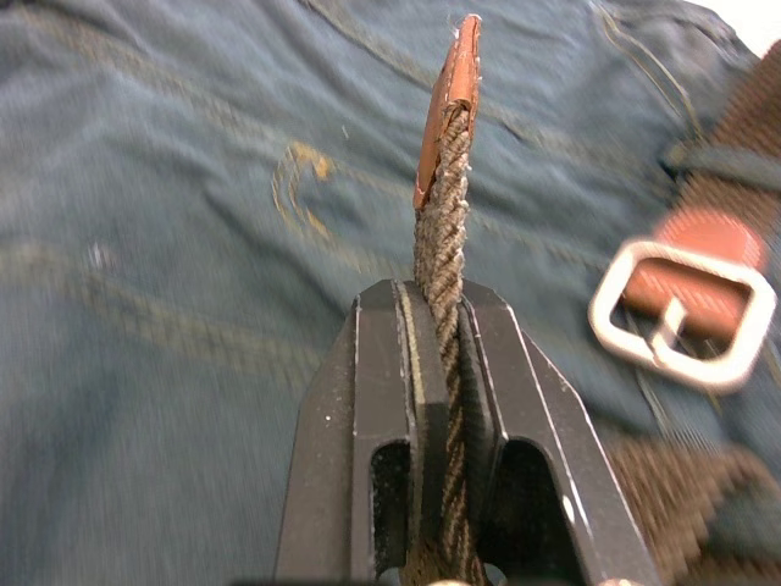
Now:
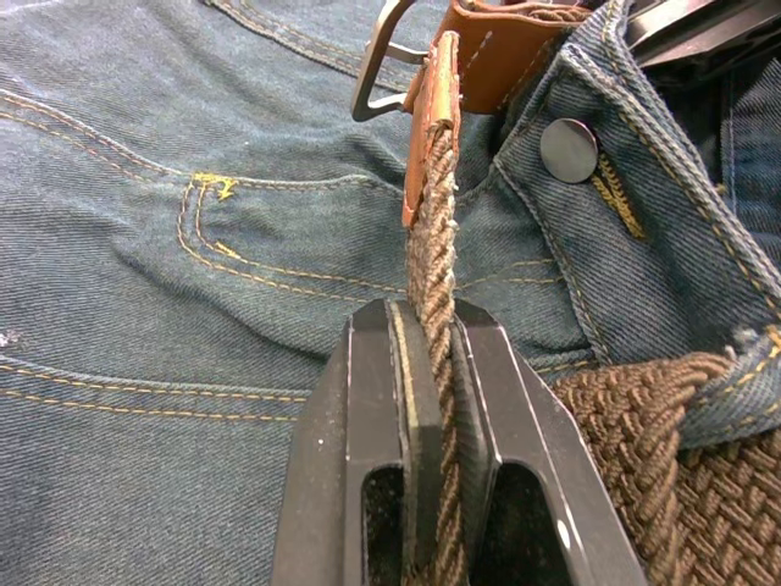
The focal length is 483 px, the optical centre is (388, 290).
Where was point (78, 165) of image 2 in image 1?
[185, 113]
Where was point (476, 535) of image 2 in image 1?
on the gripper
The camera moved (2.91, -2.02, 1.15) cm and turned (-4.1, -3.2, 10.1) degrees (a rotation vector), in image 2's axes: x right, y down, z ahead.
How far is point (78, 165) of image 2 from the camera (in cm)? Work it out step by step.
In image 1: (185, 113)
Lens distortion: small
With the camera's turn undone = (185, 113) rotated by (4.1, 3.2, -10.1) degrees = (180, 114)
Disparity in x = 180 - 78 = 102 px
Pixels from centre = 180 - 388 = -208 px
Depth = (focal length × move right - pixels from centre × move ahead) / disparity = (483 × 2.91 - (-208) × 1.15) / 102 = (1405.53 - (-239.2)) / 102 = 1644.73 / 102 = 16.1 cm
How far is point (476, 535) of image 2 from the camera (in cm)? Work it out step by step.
In image 1: it moves with the camera, so can't triangulate
Estimated depth ≈ 6.2 cm
